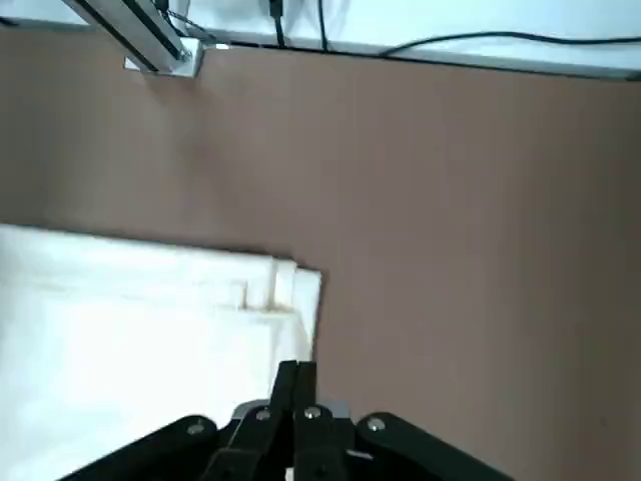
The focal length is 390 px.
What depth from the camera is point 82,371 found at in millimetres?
378

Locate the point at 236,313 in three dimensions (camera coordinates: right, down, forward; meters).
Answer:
(-0.080, 0.067, 0.366)

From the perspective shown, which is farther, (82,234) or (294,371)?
(82,234)

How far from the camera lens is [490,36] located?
0.370m

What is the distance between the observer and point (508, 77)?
0.364 m

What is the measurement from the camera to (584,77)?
0.360 metres

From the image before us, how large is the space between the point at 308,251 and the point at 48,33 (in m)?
0.375

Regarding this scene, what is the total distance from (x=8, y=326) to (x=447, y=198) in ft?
1.485

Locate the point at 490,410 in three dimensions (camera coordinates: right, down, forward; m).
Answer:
(0.149, 0.149, 0.340)

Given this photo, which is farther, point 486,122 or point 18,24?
point 18,24

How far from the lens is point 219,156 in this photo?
38.8 centimetres

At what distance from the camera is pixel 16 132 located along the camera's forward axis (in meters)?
0.416

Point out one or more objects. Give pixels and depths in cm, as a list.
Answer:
- tablecloth (131, 342): 37.5 cm
- rail (161, 55): 37.5 cm

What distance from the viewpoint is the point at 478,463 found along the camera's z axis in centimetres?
8.8

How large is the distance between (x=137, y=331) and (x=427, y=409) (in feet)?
0.926

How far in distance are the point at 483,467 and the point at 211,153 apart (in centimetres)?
36.5

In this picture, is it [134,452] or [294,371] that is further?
[294,371]

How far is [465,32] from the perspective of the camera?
0.372m
